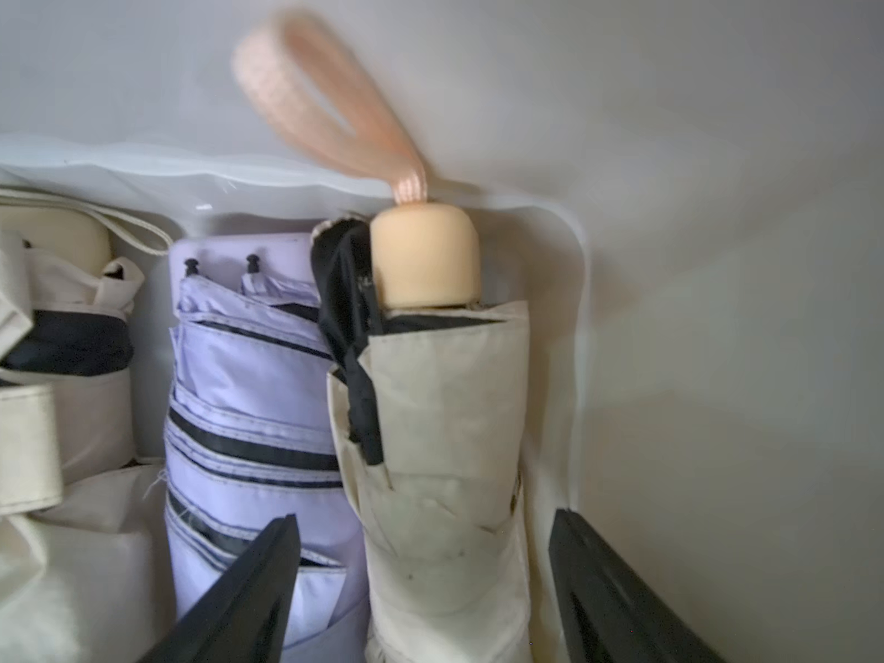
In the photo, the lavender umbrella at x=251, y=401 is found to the left of the gripper.
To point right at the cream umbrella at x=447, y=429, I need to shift 6 mm right and 24 mm up.
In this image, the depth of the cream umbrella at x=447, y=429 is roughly 93 mm.
